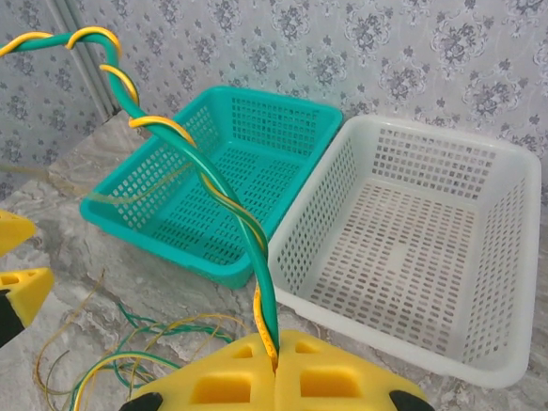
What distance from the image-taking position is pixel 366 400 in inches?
2.38

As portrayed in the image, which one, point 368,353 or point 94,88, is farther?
point 94,88

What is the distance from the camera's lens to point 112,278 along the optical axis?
20.83 inches

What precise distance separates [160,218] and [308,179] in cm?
26.1

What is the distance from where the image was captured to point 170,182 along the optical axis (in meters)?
0.616

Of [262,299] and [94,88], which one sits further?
[94,88]

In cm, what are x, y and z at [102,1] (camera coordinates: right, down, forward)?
(-32.1, -38.3, 68.5)

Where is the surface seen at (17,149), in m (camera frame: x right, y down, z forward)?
(-0.517, -0.114, 0.730)

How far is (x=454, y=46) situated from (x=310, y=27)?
0.196 m

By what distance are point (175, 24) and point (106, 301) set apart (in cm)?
47.4

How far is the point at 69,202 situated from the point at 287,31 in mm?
472

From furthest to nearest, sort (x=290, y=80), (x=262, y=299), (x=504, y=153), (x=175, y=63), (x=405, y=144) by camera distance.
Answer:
(x=175, y=63)
(x=290, y=80)
(x=405, y=144)
(x=504, y=153)
(x=262, y=299)

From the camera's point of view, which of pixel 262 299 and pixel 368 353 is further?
pixel 368 353

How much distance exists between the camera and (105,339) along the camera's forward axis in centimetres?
46.4

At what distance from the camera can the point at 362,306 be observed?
463mm

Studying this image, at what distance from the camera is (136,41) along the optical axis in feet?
2.345

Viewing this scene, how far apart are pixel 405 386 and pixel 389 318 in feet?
1.371

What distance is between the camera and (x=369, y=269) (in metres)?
0.499

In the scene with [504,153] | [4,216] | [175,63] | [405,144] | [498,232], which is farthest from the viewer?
[175,63]

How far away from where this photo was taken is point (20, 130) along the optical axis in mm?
726

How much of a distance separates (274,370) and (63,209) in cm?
67.6

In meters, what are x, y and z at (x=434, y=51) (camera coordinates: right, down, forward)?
(0.208, -0.200, 0.477)

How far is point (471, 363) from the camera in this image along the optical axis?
376 mm
